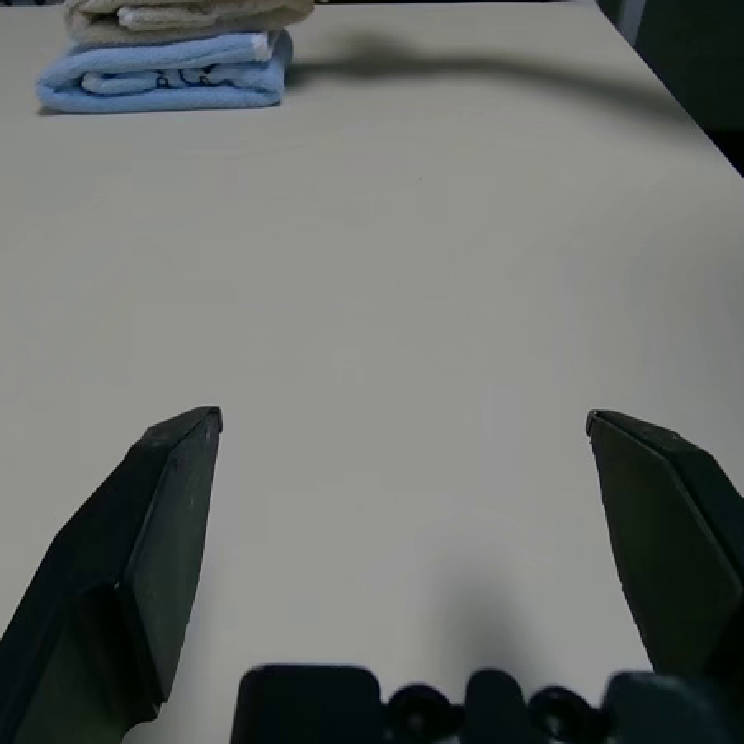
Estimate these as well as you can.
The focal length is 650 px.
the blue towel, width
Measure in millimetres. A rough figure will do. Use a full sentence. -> For the blue towel, the width is 43 millimetres.
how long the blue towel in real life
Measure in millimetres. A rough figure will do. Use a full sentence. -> The estimated length of the blue towel is 175 millimetres.
